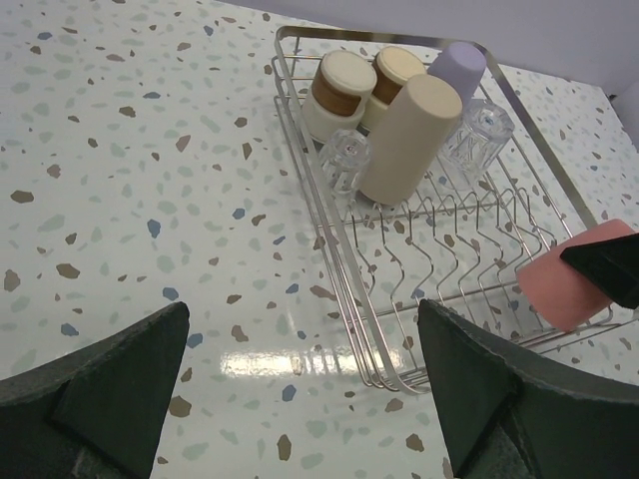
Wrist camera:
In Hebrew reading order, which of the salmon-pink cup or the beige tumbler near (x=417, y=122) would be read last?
the beige tumbler
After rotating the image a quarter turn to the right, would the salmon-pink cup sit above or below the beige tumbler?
below
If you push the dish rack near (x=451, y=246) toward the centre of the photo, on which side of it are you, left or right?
right
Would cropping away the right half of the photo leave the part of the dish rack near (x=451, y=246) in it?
no
